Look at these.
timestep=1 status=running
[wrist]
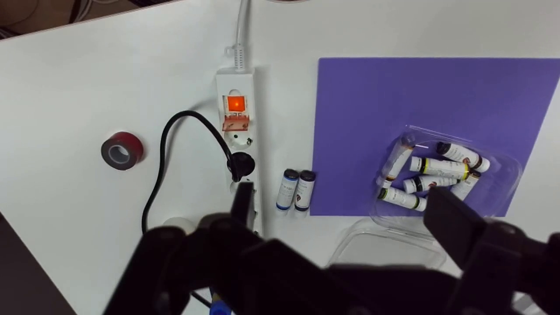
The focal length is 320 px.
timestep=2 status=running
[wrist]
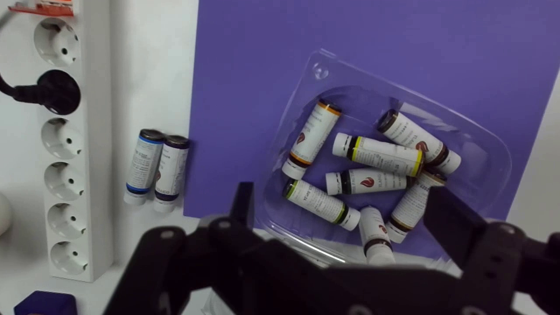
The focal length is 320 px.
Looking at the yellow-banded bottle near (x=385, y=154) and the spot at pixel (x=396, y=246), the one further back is the spot at pixel (x=396, y=246).
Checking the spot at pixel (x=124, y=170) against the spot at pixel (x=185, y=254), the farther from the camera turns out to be the spot at pixel (x=124, y=170).
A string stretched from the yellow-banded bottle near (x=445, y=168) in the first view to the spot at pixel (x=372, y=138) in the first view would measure 11.0 centimeters.
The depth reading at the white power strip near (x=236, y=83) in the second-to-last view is 41.2 centimeters.
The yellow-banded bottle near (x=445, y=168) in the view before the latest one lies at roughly 46.0 centimeters from the camera.
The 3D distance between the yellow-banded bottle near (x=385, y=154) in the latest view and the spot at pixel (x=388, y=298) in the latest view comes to 21.1 centimeters.
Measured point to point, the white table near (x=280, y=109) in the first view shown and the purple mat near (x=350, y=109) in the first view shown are 9.9 centimeters apart.
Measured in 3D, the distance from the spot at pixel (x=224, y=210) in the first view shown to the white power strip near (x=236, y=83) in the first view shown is 22.9 centimeters.
